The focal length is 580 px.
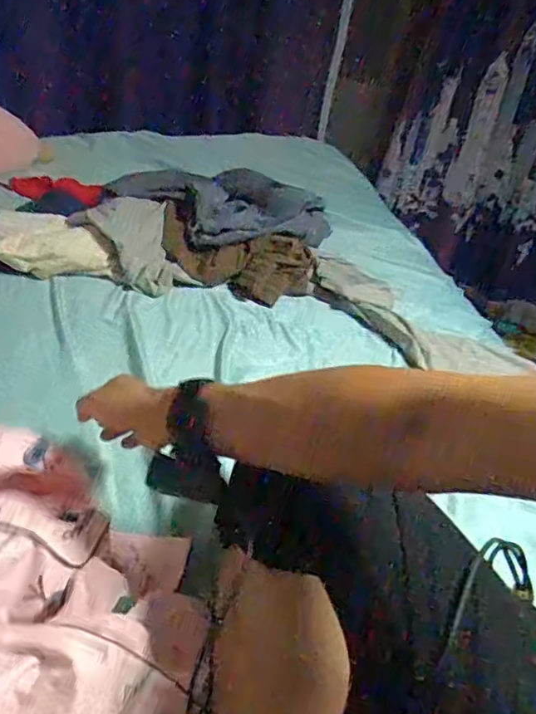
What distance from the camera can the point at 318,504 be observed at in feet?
1.842

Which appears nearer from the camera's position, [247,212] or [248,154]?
[247,212]

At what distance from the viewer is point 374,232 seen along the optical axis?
1.267m

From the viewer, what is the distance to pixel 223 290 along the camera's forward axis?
997 millimetres

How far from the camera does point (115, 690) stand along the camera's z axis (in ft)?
1.530

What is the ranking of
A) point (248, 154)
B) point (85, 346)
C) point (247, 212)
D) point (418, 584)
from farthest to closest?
1. point (248, 154)
2. point (247, 212)
3. point (85, 346)
4. point (418, 584)

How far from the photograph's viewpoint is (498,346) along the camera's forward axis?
1007 millimetres

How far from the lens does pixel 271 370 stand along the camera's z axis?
0.883 metres

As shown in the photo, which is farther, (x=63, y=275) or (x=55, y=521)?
(x=63, y=275)

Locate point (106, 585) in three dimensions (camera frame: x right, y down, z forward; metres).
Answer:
(-0.143, 0.201, 0.520)

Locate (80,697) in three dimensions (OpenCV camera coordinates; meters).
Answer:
(-0.145, 0.259, 0.455)

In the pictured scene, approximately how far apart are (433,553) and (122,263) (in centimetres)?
65.6

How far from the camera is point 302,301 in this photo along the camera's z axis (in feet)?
3.320

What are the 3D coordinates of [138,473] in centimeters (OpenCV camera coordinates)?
(-14.8, 13.1, 66.1)

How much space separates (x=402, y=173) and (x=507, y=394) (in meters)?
1.887

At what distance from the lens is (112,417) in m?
0.560

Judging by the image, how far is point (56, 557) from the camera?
53.2 centimetres

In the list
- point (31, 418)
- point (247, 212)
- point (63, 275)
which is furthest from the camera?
point (247, 212)

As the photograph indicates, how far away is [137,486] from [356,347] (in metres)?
0.430

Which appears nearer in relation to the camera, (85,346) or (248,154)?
(85,346)

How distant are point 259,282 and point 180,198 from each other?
8.73 inches

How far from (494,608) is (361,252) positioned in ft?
2.581

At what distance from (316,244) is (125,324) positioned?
1.500 feet
